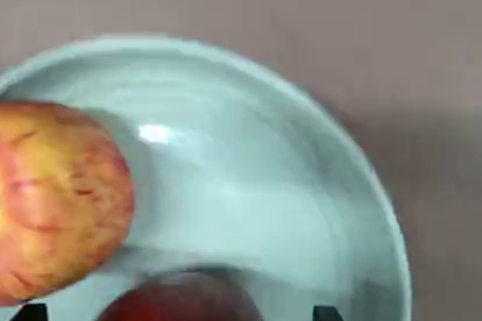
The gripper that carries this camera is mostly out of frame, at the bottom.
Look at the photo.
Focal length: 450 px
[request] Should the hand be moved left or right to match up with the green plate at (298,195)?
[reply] right
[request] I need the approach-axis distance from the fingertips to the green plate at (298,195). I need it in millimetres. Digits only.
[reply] 27
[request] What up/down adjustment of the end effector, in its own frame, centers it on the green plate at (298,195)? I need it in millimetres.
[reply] up: 36
